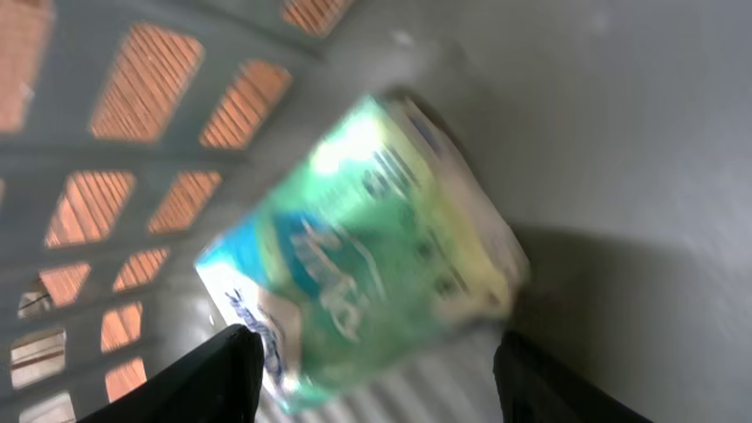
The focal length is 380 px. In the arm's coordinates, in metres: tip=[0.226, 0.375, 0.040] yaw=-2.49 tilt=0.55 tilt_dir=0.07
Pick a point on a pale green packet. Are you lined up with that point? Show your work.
Pale green packet: at (371, 256)
Spot straight below the gripper: (373, 348)
Gap right in the image ≈ 0.004 m
Gap up in the image ≈ 0.026 m
Image right, in the arm's axes = (cos(yaw), sin(yaw)) = (cos(-2.49), sin(-2.49)) = (-0.795, -0.606)
Image up, in the arm's axes = (-sin(yaw), cos(yaw)) = (0.606, -0.795)
Move = gap right × image right + gap up × image up = 0.004 × (-0.795, -0.606) + 0.026 × (0.606, -0.795) = (0.013, -0.023) m
Goal = tip + move = (0.226, 0.375) + (0.013, -0.023) = (0.239, 0.352) m
Distance to move = √(0.013² + (-0.023)²) = 0.026 m
Lined up (within 0.02 m)? 0.026 ≥ 0.02, so no
